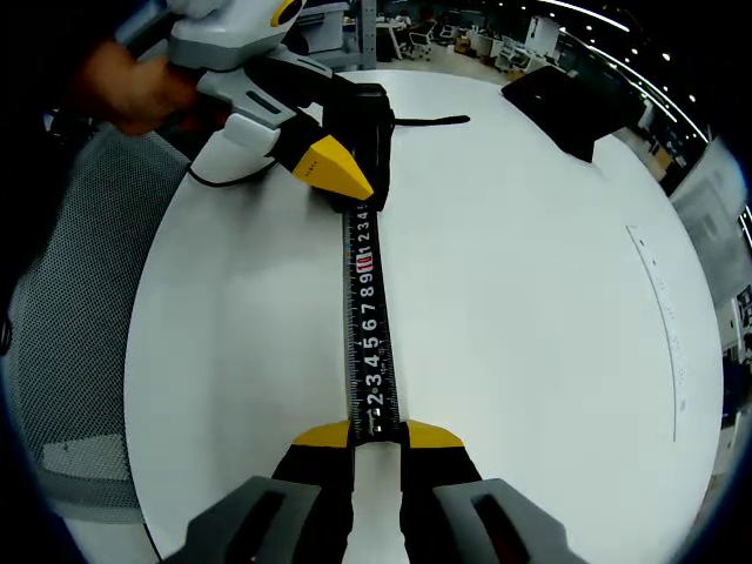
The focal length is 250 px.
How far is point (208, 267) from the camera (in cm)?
16.4
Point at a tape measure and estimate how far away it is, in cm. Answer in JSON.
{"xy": [374, 408], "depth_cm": 11.0}
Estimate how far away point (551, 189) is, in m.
0.20
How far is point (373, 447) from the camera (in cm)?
12.1
